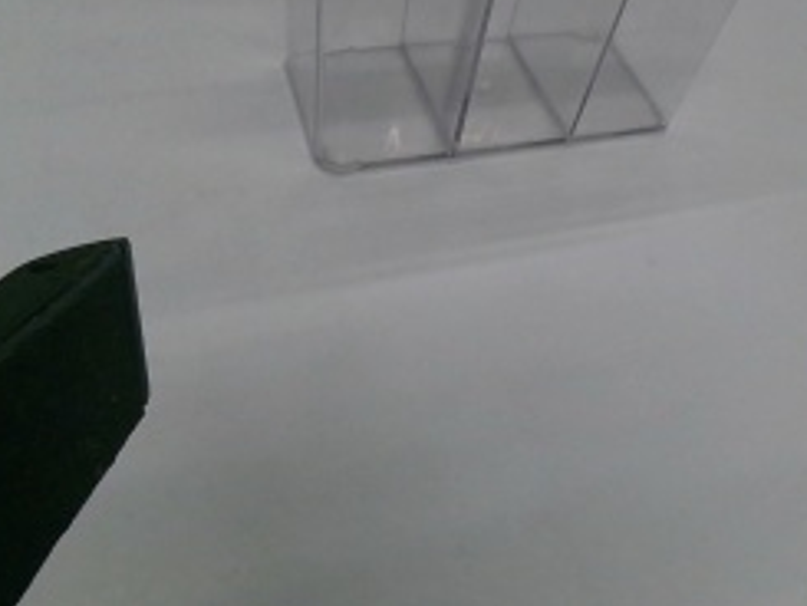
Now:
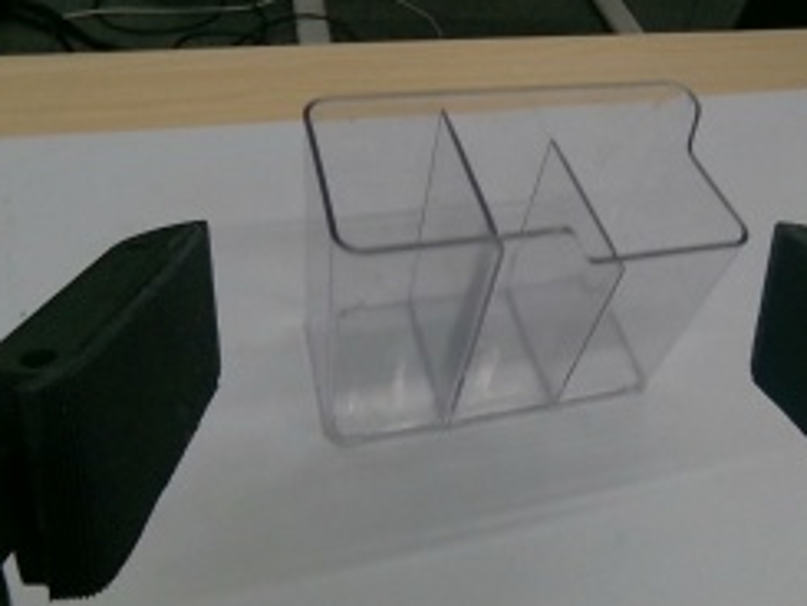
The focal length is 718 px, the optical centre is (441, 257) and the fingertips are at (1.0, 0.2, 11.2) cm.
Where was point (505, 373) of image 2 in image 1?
[512, 113]
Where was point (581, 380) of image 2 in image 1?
[594, 116]
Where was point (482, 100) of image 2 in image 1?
out of view
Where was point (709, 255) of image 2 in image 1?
out of view
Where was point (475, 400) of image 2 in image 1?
[481, 136]
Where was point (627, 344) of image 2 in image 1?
[640, 84]
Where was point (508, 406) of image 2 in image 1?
[519, 139]
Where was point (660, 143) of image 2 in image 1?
out of view
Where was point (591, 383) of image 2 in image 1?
[606, 121]
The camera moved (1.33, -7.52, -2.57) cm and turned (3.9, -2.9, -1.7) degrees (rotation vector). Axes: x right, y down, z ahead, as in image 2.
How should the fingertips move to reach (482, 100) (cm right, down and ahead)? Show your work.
Match in image 1: out of view, so can't triangulate
Estimated depth ~ 22.1 cm
Right of the camera = (x - centre x) * depth / focal length = (482 - 441) * 22.1 / 718 = 1.3 cm
Down from the camera = (y - centre y) * depth / focal length = (100 - 257) * 22.1 / 718 = -4.8 cm
From the fingertips = (right, down, depth) - fingertips = (1.3, -4.8, 22.1) - (1.0, 0.2, 11.2) = (0.3, -5.0, 10.9) cm
Between the fingers? no
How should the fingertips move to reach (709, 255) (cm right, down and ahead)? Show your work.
Match in image 1: out of view, so can't triangulate
Estimated depth ~ 21.3 cm
Right of the camera = (x - centre x) * depth / focal length = (709 - 441) * 21.3 / 718 = 8.0 cm
Down from the camera = (y - centre y) * depth / focal length = (255 - 257) * 21.3 / 718 = -0.1 cm
From the fingertips = (right, down, depth) - fingertips = (8.0, -0.1, 21.3) - (1.0, 0.2, 11.2) = (7.0, -0.3, 10.1) cm
Between the fingers? no
